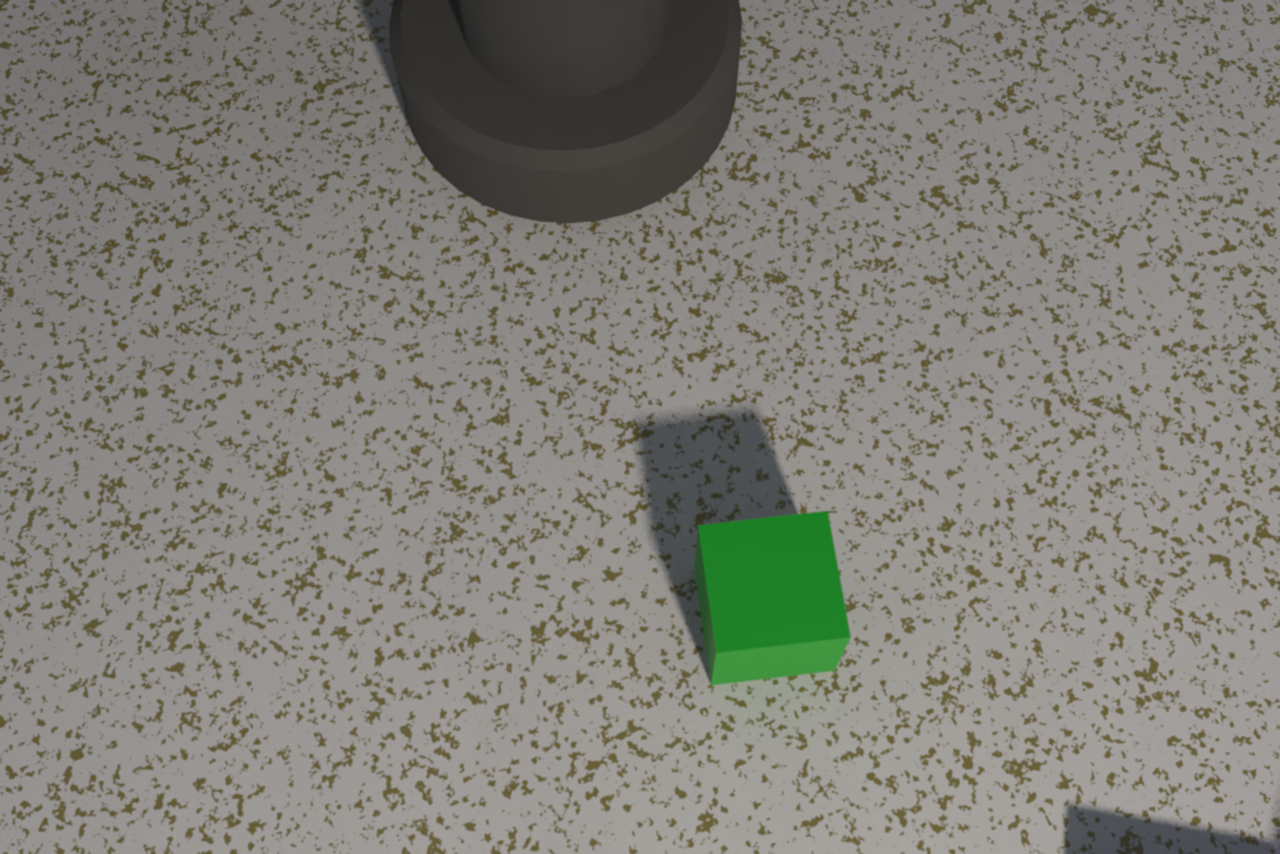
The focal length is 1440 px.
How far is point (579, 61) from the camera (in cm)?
38.8
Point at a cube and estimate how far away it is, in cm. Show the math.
Pixel: (770, 597)
Edge pixels: (762, 518), (781, 676)
Size in the image = √((781 - 762)² + (676 - 518)²) = 159 px
Real size ≈ 4.2 cm
Distance = focal length · real size / size in the image = 1440 · 4.2 / 159 = 38.0 cm
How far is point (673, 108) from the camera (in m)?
0.40
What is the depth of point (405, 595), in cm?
38.1
